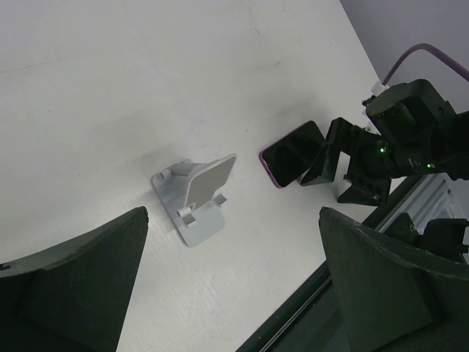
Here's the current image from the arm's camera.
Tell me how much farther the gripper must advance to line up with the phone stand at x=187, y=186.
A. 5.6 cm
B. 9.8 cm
B
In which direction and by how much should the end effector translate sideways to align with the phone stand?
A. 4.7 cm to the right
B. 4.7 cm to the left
B
